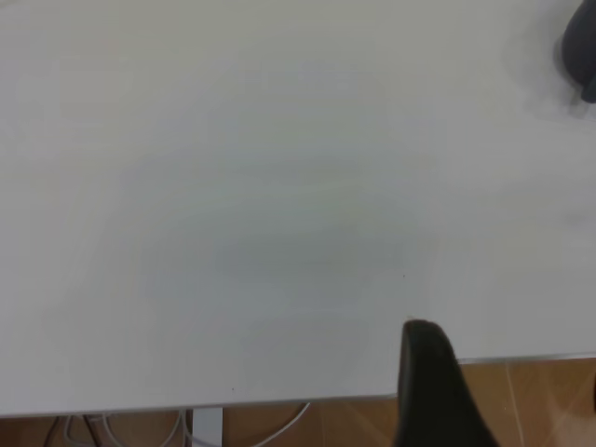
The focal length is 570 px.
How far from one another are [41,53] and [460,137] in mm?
434

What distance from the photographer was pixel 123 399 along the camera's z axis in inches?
17.33

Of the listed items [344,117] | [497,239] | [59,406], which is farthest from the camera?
[344,117]

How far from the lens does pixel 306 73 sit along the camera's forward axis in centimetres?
58.5

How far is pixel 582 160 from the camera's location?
53.8cm

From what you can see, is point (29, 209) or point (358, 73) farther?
point (358, 73)

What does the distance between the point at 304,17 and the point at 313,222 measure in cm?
24.9

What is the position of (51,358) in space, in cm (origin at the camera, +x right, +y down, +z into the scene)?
(-19.9, 10.2, 45.4)

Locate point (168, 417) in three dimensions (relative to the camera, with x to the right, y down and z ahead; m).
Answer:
(-0.351, 0.483, 1.480)

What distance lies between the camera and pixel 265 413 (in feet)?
4.83

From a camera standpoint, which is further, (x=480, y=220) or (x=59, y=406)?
(x=480, y=220)

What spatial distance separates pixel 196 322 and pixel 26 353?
0.438ft

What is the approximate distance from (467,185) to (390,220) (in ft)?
0.26

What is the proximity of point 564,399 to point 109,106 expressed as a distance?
1.44 m

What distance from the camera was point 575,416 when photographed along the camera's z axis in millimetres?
1525

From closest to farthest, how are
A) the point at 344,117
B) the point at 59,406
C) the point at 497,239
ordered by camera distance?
the point at 59,406 < the point at 497,239 < the point at 344,117

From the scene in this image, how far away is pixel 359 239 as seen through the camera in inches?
19.71

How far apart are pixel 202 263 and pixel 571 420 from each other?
1.38 m

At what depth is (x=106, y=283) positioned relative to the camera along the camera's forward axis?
18.98 inches

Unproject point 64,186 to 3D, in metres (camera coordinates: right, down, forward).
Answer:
(-0.218, -0.040, 0.524)

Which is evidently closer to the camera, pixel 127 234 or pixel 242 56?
pixel 127 234

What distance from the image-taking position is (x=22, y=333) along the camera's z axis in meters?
0.46

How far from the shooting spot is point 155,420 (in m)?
1.48
